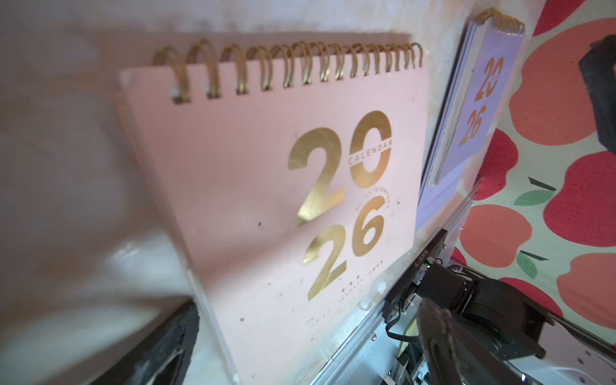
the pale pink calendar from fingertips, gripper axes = 1cm to the left, then 6cm up, then 1cm forward.
